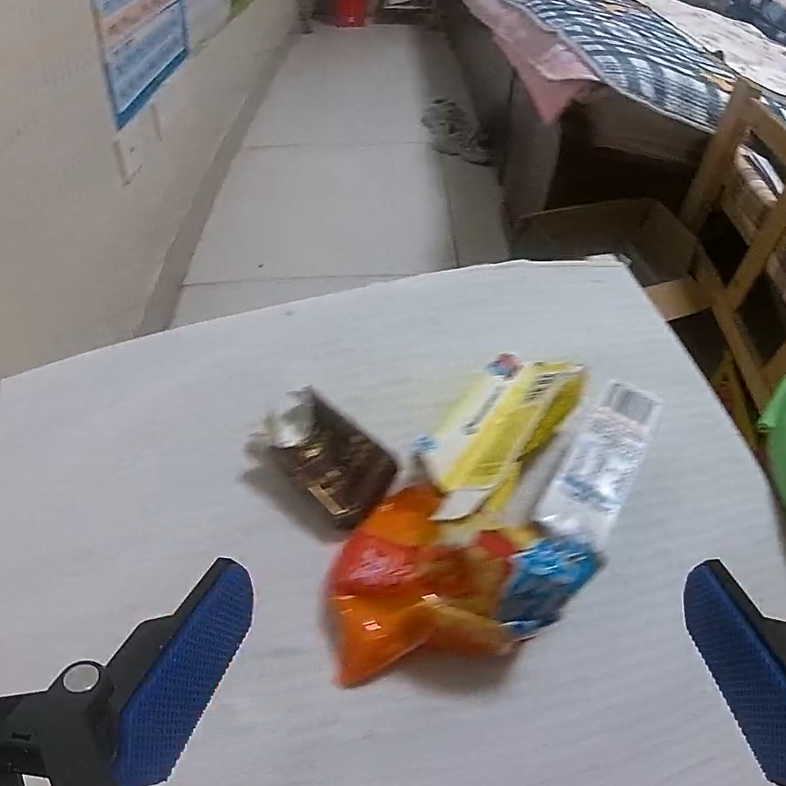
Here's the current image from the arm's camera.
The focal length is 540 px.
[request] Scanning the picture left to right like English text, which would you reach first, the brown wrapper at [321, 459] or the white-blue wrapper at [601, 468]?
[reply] the brown wrapper
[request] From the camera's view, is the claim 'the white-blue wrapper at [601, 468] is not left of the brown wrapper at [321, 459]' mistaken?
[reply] no
